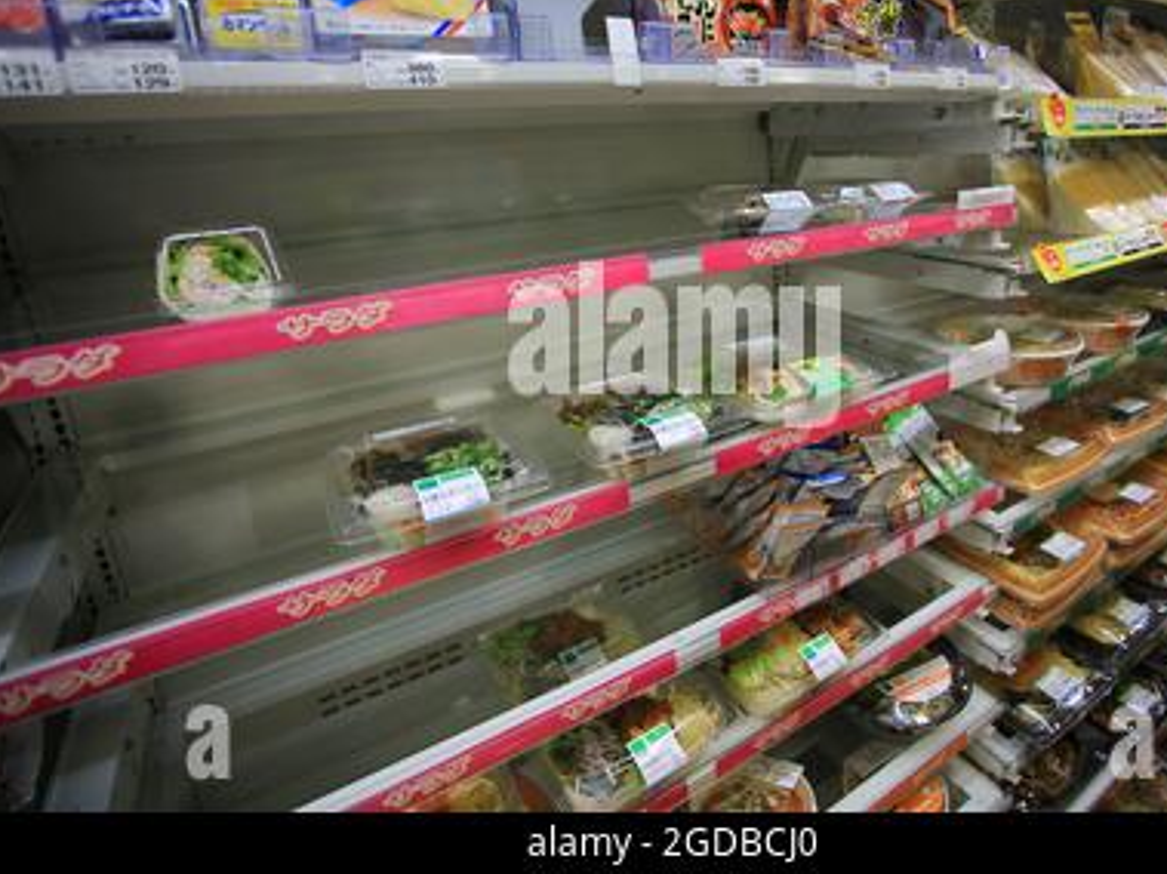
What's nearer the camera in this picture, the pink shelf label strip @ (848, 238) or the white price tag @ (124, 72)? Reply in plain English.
the white price tag

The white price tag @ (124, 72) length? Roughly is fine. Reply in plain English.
It's about 64 mm long.

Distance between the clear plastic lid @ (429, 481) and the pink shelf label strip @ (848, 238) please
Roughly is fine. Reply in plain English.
Just about 426 mm.

